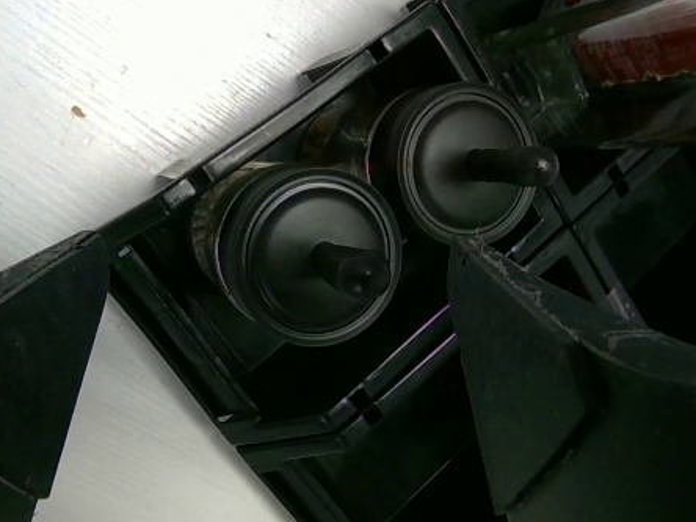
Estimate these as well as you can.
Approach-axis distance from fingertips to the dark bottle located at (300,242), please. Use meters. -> Around 0.033 meters forward.
